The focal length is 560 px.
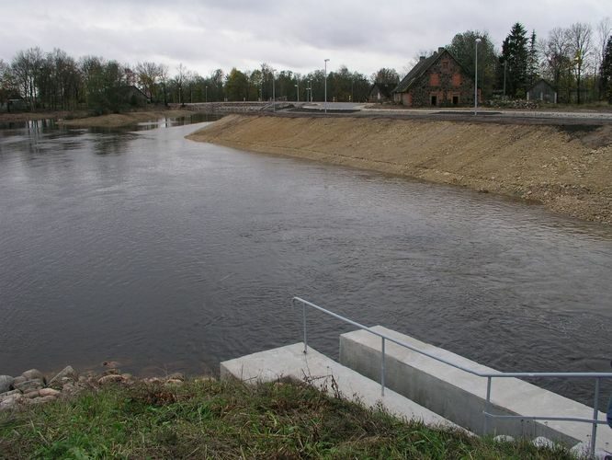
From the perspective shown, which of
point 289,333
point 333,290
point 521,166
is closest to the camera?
point 289,333

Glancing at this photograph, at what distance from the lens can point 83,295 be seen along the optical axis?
15.4 meters

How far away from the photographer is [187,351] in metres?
12.3

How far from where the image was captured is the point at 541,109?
59.9 m

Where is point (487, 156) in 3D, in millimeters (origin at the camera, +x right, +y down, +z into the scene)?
(10716, -4313, 33344)

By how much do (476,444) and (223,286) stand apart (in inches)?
422

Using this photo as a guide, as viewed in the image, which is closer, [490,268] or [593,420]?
[593,420]

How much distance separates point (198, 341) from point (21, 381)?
142 inches

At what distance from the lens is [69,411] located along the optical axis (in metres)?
7.05

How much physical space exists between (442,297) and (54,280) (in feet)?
36.5

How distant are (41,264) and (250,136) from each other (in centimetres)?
4485

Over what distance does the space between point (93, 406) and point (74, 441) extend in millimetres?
1428

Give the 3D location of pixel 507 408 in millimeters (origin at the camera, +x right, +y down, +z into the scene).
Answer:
(2658, 2343, 7441)

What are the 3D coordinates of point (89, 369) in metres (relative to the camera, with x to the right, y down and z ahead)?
(-4.44, 2.85, 11.58)

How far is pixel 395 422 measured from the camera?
6566mm

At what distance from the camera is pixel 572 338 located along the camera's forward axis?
12273 millimetres

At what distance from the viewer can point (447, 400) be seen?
818cm

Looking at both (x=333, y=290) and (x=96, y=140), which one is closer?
(x=333, y=290)

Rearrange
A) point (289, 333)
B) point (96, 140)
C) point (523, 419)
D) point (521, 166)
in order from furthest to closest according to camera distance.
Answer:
point (96, 140)
point (521, 166)
point (289, 333)
point (523, 419)

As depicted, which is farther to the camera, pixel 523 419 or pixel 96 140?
pixel 96 140

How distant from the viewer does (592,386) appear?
10.3 meters

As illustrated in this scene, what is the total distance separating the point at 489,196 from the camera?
28312 millimetres

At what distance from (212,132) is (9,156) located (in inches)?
1014
